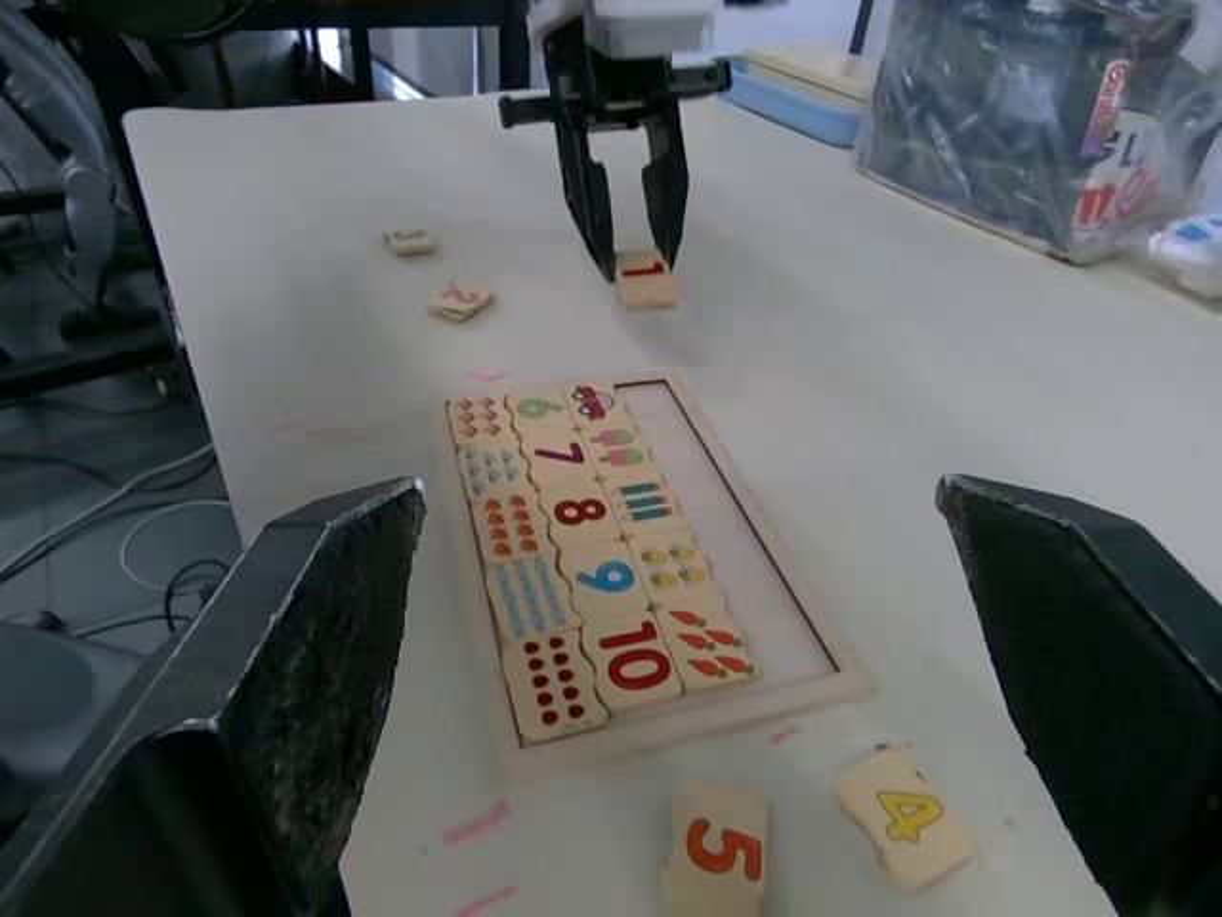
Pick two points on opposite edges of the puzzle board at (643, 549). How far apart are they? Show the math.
True size ≈ 13.0 cm
Opposite edges: (459, 596), (766, 519)
Apparent size = √((766 - 459)² + (596 - 519)²) = 317 px
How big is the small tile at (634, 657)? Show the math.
True size ≈ 2.5 cm
Opposite edges: (596, 671), (665, 647)
Apparent size = √((665 - 596)² + (671 - 647)²) = 73 px
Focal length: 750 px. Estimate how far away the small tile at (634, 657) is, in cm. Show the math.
Depth = focal length · true size / apparent size = 750 · 2.5 / 73 = 25.7 cm
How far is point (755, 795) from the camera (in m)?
0.220
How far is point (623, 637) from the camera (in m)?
0.260
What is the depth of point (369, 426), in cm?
34.8
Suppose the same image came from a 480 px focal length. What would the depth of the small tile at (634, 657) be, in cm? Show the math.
Depth = focal length · true size / apparent size = 480 · 2.5 / 73 = 16.4 cm
